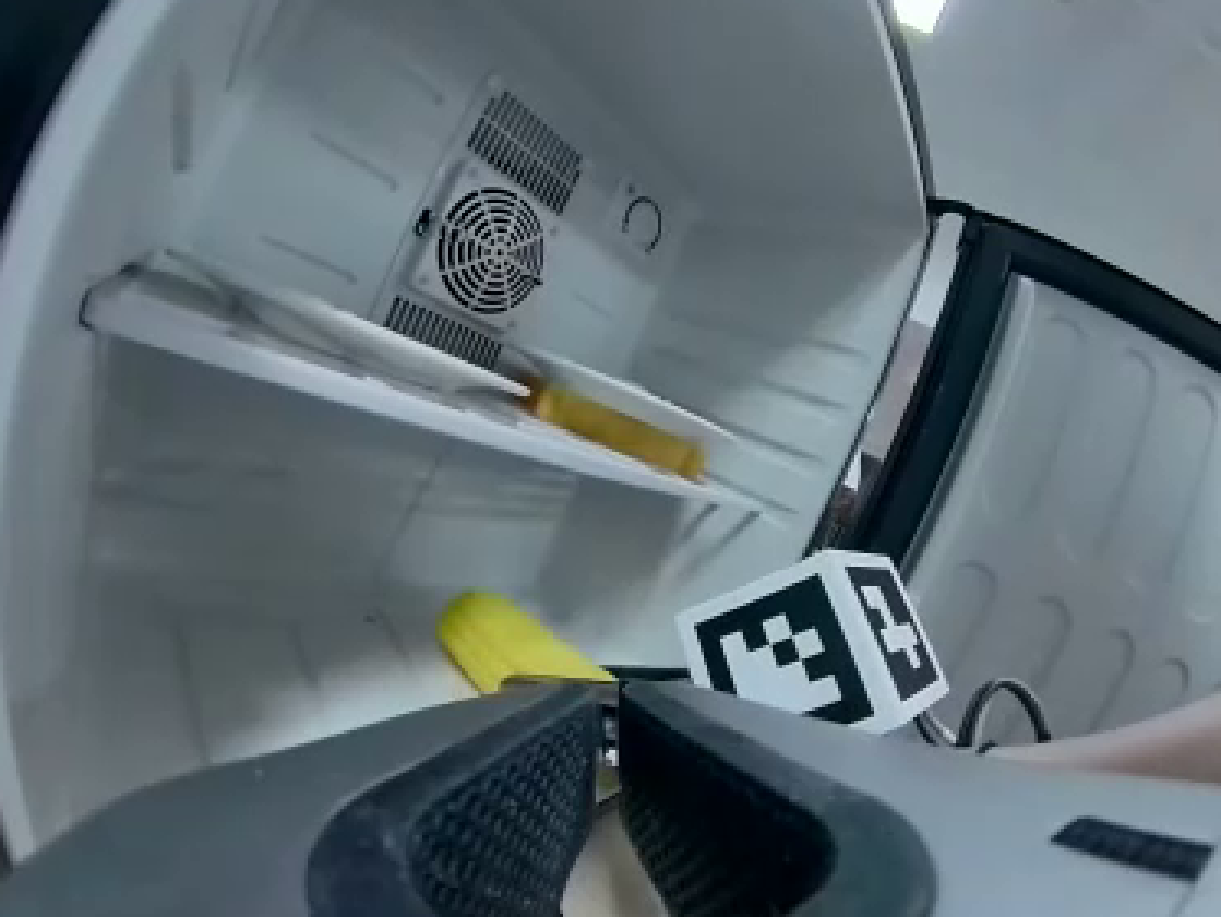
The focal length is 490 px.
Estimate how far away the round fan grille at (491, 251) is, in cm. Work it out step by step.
Physical size ≈ 8.6 cm
Endpoints: (491, 185), (491, 319)
Apparent size = 319 - 185 = 134 px
Distance = focal length · physical size / apparent size = 490 · 8.6 / 134 = 31.4 cm
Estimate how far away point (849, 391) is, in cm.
31.4
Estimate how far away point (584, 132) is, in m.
0.319
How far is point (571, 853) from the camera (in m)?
0.093
